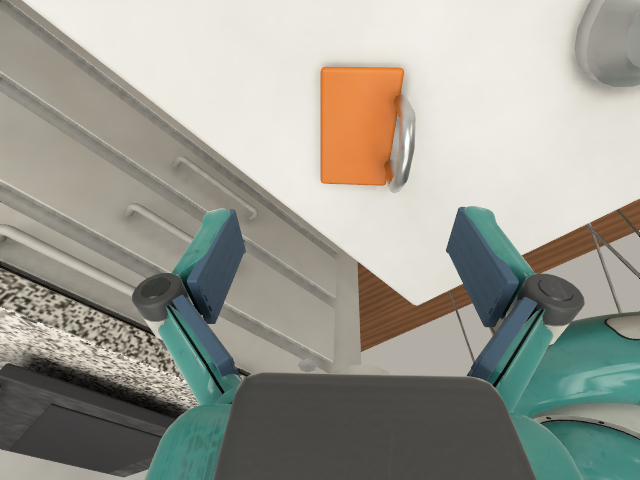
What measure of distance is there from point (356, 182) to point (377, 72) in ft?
0.338

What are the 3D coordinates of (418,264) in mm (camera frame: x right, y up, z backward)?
(131, -33, -392)

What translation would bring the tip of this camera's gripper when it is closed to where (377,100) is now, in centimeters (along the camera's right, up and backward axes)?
(3.9, 11.7, -12.1)

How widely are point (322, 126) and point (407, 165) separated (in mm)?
94

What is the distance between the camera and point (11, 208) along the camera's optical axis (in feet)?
1.567

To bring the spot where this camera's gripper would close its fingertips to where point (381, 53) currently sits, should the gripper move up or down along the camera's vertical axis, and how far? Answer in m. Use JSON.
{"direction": "up", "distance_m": 0.148}

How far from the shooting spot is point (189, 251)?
4.30 inches

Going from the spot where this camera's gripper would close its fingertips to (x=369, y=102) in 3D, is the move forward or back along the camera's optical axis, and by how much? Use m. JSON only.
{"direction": "forward", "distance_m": 0.123}

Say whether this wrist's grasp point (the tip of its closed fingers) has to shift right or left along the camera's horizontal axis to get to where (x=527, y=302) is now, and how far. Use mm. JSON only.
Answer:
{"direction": "right", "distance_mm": 49}

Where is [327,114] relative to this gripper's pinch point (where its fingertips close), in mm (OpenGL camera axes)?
(-4, 109, -132)

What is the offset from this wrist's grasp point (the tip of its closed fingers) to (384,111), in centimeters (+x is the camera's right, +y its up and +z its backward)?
(4.6, 10.9, -12.7)

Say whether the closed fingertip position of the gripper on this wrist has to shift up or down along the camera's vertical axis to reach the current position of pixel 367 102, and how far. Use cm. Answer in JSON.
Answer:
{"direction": "up", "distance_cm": 11.6}

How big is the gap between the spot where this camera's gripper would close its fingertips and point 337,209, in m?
0.210

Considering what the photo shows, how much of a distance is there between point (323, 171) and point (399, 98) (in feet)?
0.322

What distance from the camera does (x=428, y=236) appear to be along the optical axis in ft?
1.181

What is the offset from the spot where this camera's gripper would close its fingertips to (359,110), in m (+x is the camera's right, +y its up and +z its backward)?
(0.024, 0.111, -0.128)

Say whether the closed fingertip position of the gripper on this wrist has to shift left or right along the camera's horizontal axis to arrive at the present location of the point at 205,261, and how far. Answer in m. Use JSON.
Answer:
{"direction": "left", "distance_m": 0.052}

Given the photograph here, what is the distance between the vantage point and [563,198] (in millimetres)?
314

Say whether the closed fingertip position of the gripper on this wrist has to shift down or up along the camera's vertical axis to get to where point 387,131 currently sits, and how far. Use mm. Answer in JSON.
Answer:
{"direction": "up", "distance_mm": 96}

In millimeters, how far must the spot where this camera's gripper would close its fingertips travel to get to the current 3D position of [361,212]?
213
